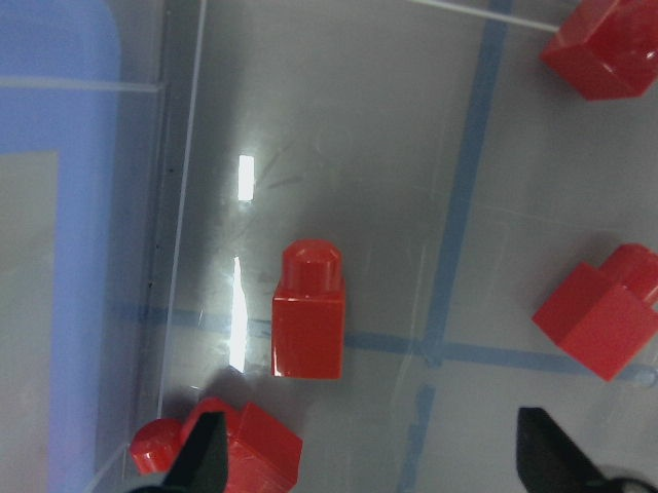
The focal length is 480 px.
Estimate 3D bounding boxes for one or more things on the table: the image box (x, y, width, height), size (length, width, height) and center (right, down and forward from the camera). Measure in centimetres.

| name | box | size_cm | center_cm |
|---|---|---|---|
| red block | [271, 239, 74, 140] | [5.6, 3.0, 3.9] | [-0.8, 2.5, 21.9] |

